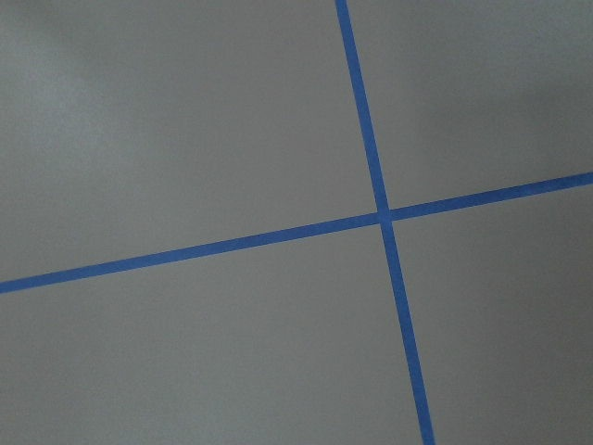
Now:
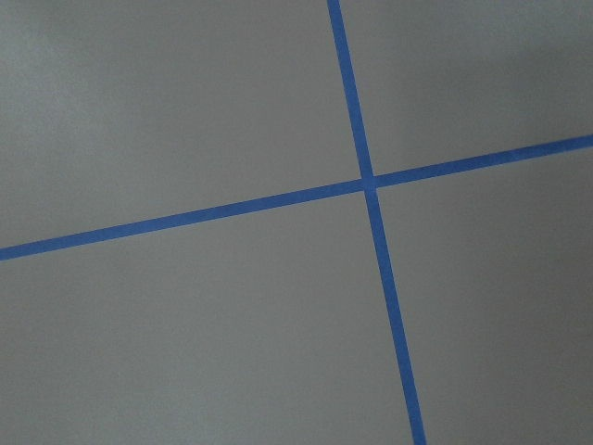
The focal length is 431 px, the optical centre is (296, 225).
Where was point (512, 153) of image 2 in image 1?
[525, 188]
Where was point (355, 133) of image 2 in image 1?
[371, 168]
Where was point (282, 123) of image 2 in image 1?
[301, 159]
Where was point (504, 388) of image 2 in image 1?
[518, 418]
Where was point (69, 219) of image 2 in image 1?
[101, 249]
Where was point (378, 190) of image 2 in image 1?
[393, 223]
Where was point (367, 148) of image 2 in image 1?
[383, 183]
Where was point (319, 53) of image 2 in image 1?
[337, 92]
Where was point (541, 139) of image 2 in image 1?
[553, 174]
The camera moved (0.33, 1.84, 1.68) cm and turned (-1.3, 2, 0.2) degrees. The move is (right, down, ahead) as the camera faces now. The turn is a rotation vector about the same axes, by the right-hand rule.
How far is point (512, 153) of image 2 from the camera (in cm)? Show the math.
Same point in image 1: (525, 188)
Lens distortion: small
Corrected for the turn = (525, 188) rotated by (1.3, -2, -0.2) degrees = (506, 178)
Shift in y = 178 − 153 = 25 px
Pixels from centre = 178 − 225 = -47 px
Depth = (focal length × move down − pixels from centre × move ahead) / shift = (431 × 1.84 − (-47) × 1.68) / 25 = (793.04 − (-78.96)) / 25 = 872 / 25 = 34.9 cm
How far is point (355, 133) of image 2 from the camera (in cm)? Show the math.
Same point in image 1: (371, 168)
Lens distortion: small
Corrected for the turn = (371, 168) rotated by (1.3, -2, -0.2) degrees = (356, 158)
Shift in y = 158 − 133 = 25 px
Pixels from centre = 158 − 225 = -67 px
Depth = (focal length × move down − pixels from centre × move ahead) / shift = (431 × 1.84 − (-67) × 1.68) / 25 = (793.04 − (-112.56)) / 25 = 905.6 / 25 = 36.2 cm
